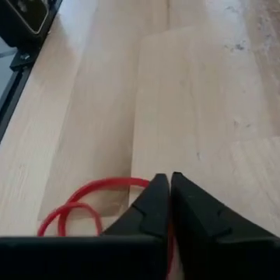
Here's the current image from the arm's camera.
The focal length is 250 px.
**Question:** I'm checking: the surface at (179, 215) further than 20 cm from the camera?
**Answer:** no

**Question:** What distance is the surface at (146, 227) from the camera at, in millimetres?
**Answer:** 61 mm

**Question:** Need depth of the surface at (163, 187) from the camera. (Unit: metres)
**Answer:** 0.089 m

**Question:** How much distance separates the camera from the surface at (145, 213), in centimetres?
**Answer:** 7.0 cm

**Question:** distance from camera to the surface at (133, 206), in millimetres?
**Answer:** 75 mm

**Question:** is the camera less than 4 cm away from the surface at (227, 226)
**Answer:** no

